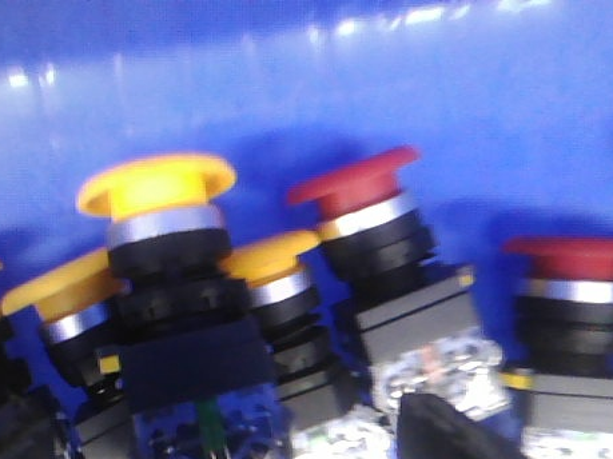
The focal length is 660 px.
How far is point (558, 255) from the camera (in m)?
0.18
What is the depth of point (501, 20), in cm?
20.5
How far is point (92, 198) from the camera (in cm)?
15.4
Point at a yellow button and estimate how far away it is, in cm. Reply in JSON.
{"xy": [144, 186], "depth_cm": 14.6}
